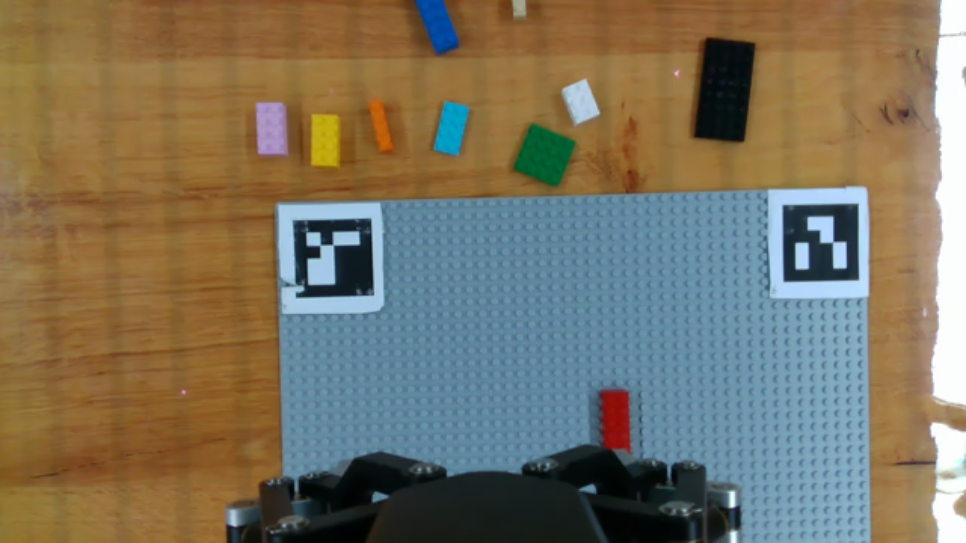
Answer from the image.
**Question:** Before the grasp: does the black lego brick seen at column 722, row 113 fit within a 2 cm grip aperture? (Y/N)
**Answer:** N

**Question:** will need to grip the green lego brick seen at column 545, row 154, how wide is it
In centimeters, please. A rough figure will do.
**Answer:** roughly 3 cm

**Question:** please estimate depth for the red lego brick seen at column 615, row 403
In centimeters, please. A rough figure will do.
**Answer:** roughly 43 cm

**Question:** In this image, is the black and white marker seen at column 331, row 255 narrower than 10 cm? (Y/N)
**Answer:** Y

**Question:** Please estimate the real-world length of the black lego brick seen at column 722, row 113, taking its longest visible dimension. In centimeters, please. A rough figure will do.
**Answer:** roughly 6 cm

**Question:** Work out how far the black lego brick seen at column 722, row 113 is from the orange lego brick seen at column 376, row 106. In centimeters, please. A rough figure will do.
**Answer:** roughly 22 cm

